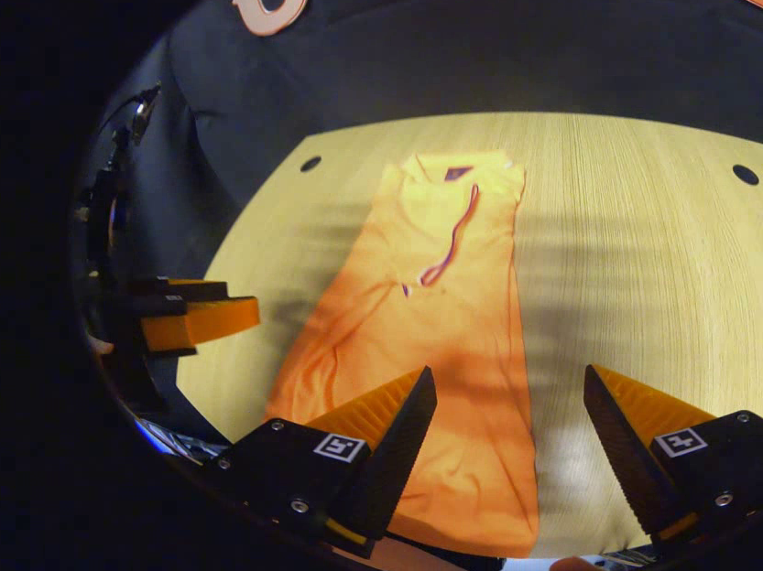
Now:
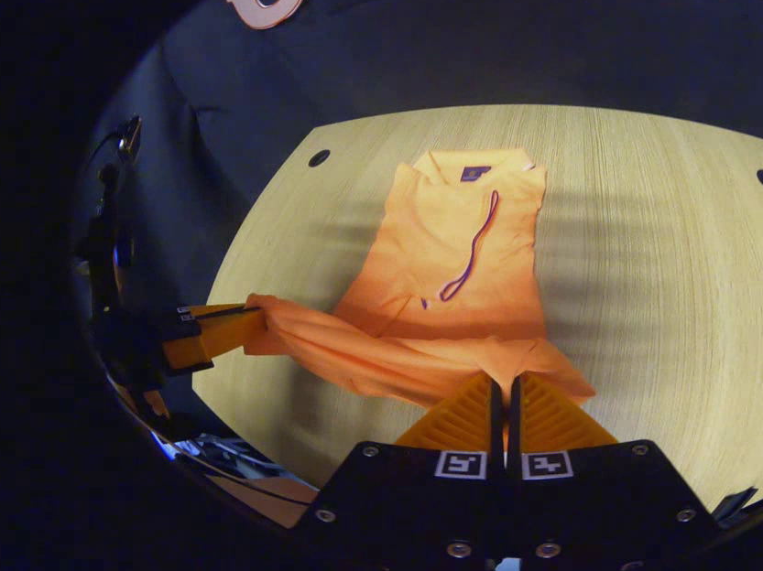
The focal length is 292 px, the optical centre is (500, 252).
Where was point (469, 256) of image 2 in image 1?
[450, 244]
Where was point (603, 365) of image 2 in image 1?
[585, 349]
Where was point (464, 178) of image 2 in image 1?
[448, 178]
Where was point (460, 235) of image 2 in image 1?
[441, 226]
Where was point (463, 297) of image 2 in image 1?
[443, 282]
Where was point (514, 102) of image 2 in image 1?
[497, 110]
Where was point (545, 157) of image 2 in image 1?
[525, 159]
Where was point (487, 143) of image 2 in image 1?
[471, 146]
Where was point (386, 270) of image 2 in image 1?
[369, 261]
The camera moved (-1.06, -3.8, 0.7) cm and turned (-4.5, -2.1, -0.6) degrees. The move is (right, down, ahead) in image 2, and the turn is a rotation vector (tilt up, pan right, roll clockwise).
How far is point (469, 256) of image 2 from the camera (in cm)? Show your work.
Match in image 1: (450, 244)
Lens distortion: small
Without the rotation = (450, 244) rotated by (4.5, 2.1, 0.6) degrees = (461, 221)
Shift in y = 221 − 256 = -35 px
Pixels from centre = 221 − 252 = -31 px
Depth = (focal length × move down − pixels from centre × move ahead) / shift = (292 × (-3.8) − (-31) × 0.7) / (-35) = (-1109.6 − (-21.7)) / (-35) = -1087.9 / (-35) = 31.1 cm
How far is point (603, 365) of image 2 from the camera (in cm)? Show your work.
Match in image 1: (585, 349)
Lens distortion: too large to triangulate
Depth by eye ≈ 23.8 cm
